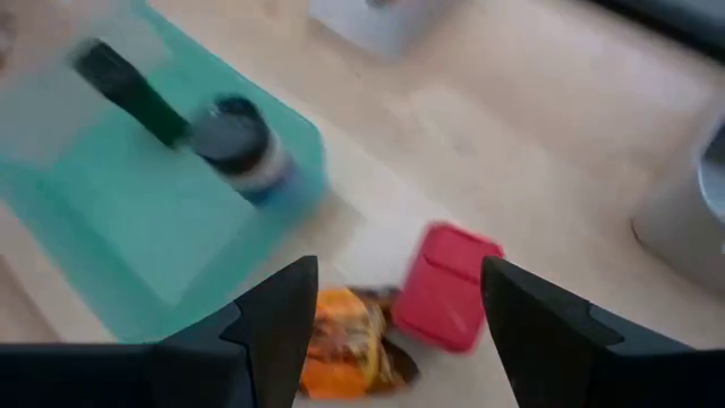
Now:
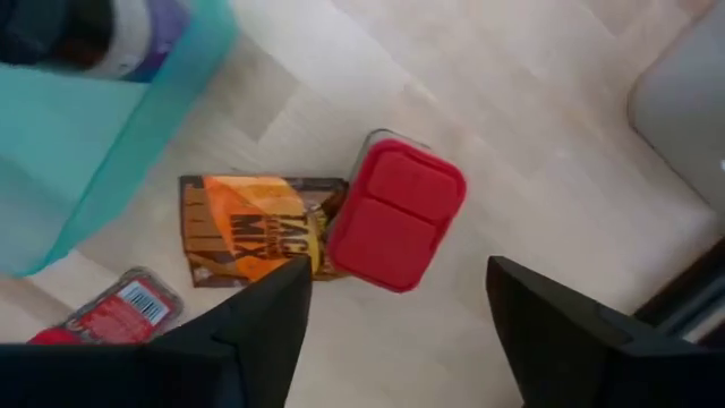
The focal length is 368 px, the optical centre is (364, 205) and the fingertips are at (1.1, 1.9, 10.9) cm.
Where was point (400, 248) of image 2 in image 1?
[456, 306]
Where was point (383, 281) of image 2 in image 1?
[442, 338]
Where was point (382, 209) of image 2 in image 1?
[438, 271]
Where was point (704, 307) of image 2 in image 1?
out of view
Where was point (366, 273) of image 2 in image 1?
[427, 330]
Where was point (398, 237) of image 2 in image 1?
[453, 296]
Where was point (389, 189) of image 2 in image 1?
[442, 256]
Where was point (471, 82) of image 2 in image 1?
[500, 215]
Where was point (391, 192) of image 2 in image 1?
[444, 258]
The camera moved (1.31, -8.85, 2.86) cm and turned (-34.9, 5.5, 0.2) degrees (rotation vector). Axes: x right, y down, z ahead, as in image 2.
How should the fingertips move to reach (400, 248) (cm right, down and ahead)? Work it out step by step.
Same point in image 1: (456, 306)
Lens distortion: small
Corrected for the turn = (456, 306) rotated by (34.9, -5.5, -0.2) degrees = (420, 74)
Disparity in y = 74 - 248 = -174 px
Pixels from centre = 74 - 205 = -131 px
Depth = (focal length * move down - pixels from centre * move ahead) / disparity = (368 * (-8.85) - (-131) * 2.86) / (-174) = (-3256.8 - (-374.66)) / (-174) = -2882.14 / (-174) = 16.6 cm
Right of the camera = (x - centre x) * depth / focal length = (400 - 364) * 16.6 / 368 = 1.6 cm
Down from the camera = (y - centre y) * depth / focal length = (248 - 205) * 16.6 / 368 = 1.9 cm
From the fingertips = (right, down, depth) - fingertips = (1.6, 1.9, 16.6) - (1.1, 1.9, 10.9) = (0.5, 0.0, 5.7) cm
Would closing now pinch that exact spot? no
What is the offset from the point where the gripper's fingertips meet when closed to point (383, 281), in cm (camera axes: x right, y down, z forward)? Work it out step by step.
Same point in image 1: (442, 338)
Lens distortion: small
Corrected for the turn = (442, 338) rotated by (34.9, -5.5, -0.2) degrees = (403, 106)
Disparity in y = 106 - 281 = -175 px
Pixels from centre = 106 - 205 = -99 px
Depth = (focal length * move down - pixels from centre * move ahead) / disparity = (368 * (-8.85) - (-99) * 2.86) / (-175) = (-3256.8 - (-283.14)) / (-175) = -2973.66 / (-175) = 17.0 cm
Right of the camera = (x - centre x) * depth / focal length = (383 - 364) * 17.0 / 368 = 0.9 cm
Down from the camera = (y - centre y) * depth / focal length = (281 - 205) * 17.0 / 368 = 3.5 cm
From the fingertips = (right, down, depth) - fingertips = (0.9, 3.5, 17.0) - (1.1, 1.9, 10.9) = (-0.2, 1.6, 6.1) cm
Would closing now pinch that exact spot? no
